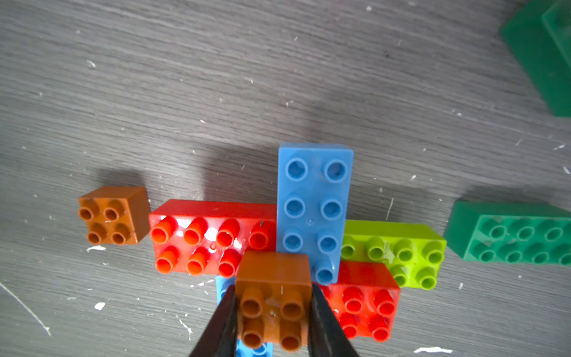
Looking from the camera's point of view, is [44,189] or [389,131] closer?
[389,131]

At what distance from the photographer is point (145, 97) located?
12.3 centimetres

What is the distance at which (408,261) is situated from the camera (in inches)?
4.33

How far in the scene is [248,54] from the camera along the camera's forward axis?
11.4cm

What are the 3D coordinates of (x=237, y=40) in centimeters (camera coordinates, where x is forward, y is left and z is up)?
(11.2, 2.1, 7.3)

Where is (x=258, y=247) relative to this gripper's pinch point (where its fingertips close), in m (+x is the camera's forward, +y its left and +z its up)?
(0.005, 0.009, 0.019)

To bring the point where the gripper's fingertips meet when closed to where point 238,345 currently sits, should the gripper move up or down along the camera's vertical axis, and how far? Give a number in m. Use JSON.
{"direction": "down", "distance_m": 0.043}

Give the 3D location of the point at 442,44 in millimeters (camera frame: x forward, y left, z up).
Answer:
(108, -90, 68)

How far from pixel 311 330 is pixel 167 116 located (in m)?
0.133

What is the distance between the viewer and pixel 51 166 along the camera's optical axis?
141 millimetres

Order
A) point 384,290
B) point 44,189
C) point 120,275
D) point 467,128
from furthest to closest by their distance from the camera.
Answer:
1. point 120,275
2. point 44,189
3. point 467,128
4. point 384,290

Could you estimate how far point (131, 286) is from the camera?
173mm

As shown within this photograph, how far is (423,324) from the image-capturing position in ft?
0.565

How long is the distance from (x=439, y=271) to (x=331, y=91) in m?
0.153

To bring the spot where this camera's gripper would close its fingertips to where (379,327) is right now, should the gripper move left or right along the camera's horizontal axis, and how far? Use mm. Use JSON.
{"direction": "right", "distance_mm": 53}

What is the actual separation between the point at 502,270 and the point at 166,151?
25.9cm

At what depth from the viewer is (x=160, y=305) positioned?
0.178m

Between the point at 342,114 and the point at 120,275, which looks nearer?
the point at 342,114

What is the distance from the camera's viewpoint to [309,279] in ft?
0.261

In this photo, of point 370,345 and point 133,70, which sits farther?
point 370,345

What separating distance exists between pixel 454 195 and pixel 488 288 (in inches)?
3.43

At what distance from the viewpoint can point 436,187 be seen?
13.3 cm

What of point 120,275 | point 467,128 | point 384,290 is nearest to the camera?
point 384,290

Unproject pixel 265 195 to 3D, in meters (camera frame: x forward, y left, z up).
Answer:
(0.141, 0.007, -0.010)

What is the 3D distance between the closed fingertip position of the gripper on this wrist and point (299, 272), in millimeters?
21

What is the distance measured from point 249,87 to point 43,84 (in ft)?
0.420

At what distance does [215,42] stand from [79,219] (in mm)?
160
